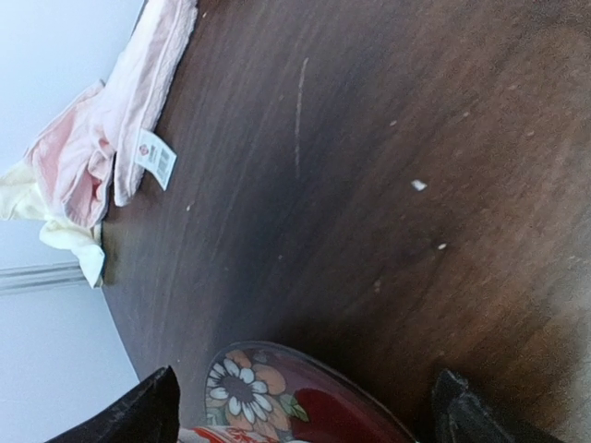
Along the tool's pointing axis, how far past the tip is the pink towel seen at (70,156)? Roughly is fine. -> 24 cm
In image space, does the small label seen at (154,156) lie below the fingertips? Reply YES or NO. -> NO
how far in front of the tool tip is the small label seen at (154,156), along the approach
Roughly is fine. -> 16 cm
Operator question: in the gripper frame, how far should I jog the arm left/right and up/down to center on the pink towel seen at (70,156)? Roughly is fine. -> 29 cm left / 5 cm up
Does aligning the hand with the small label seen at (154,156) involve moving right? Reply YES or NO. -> NO
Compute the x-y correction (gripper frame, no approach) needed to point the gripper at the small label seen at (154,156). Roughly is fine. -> 12 cm left / 5 cm up
